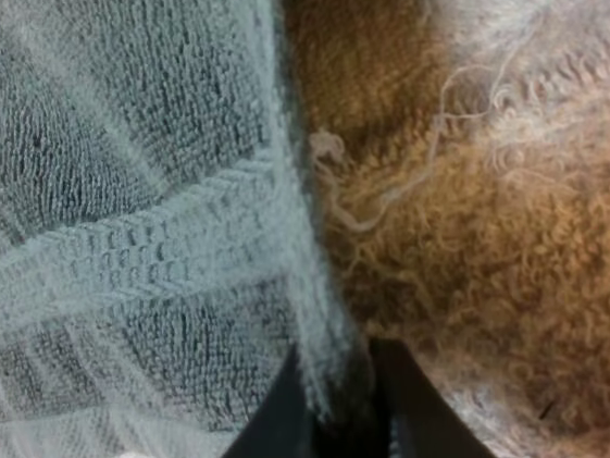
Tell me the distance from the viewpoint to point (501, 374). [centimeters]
11.3 cm
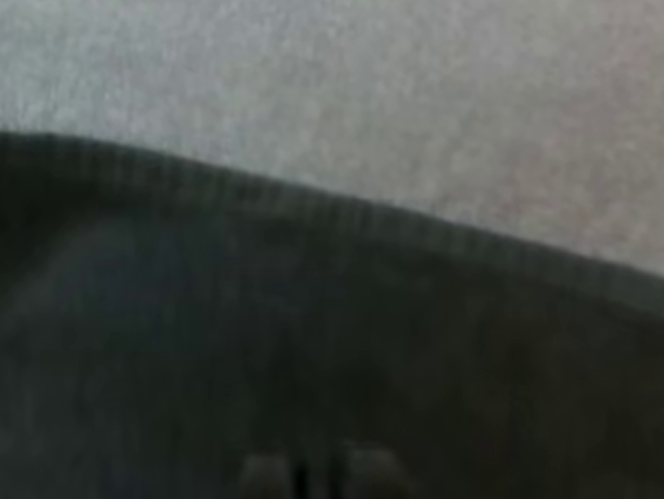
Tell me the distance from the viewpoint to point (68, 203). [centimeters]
39.6 cm
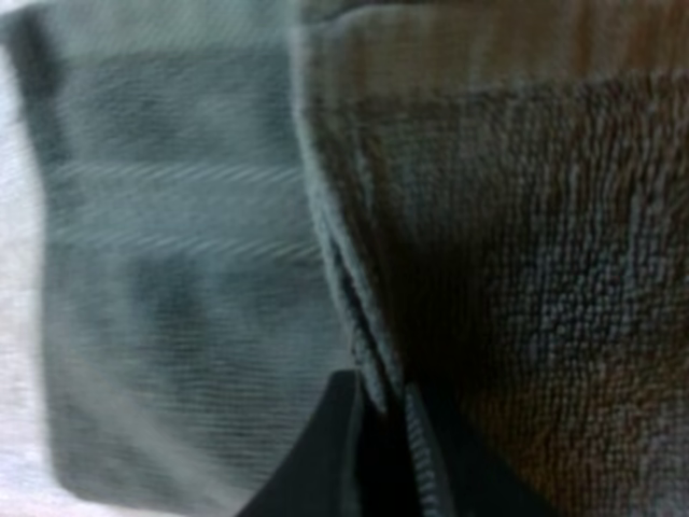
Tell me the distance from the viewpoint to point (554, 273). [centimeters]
13.9 cm
